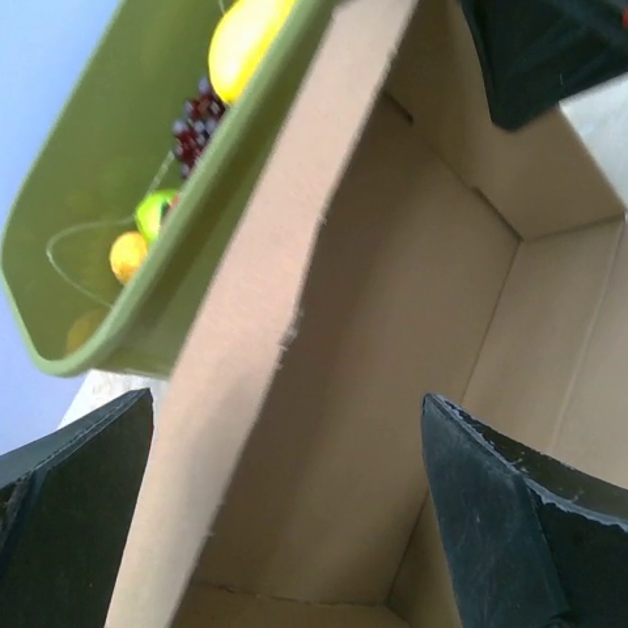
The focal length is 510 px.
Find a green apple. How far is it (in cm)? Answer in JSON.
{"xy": [155, 206], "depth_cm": 44.9}
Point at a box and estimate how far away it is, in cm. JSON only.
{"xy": [419, 249], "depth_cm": 28.5}
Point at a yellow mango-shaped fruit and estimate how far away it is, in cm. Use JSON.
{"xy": [247, 29], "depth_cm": 39.5}
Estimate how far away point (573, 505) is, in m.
0.070
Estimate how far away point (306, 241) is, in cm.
17.7
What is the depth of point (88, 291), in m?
0.485
